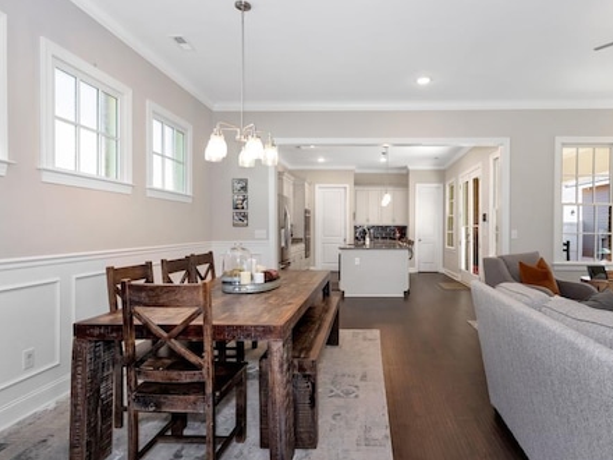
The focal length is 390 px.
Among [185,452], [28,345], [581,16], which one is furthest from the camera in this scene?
[581,16]

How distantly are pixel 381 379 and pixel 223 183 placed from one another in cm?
349

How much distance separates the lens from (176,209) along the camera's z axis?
441 cm

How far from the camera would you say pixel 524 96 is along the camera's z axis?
4735mm

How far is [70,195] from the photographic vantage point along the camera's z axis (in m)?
2.87

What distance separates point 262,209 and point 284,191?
2043 mm

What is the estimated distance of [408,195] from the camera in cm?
964

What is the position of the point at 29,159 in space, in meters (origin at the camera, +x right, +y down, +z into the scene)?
(-1.70, -0.43, 2.56)

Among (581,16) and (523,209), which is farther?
(523,209)

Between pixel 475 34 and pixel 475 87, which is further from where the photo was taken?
pixel 475 87

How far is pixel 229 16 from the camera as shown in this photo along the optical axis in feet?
10.4

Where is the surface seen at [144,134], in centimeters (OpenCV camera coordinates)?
(-151, -89, 382)

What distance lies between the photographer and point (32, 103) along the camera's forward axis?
8.52 feet

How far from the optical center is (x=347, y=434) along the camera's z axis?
2.10 meters

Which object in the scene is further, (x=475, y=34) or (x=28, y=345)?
(x=475, y=34)

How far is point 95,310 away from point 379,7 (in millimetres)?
3142

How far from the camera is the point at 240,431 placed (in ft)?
6.77

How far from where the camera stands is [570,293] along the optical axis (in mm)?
3533

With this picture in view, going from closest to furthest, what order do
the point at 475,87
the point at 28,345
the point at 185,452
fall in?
the point at 185,452 < the point at 28,345 < the point at 475,87

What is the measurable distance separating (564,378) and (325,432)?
4.37ft

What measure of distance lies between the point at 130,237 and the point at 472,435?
308 centimetres

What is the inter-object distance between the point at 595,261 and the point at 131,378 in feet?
18.3

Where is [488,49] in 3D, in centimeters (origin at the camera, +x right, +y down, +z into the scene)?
(171, -167, 357)
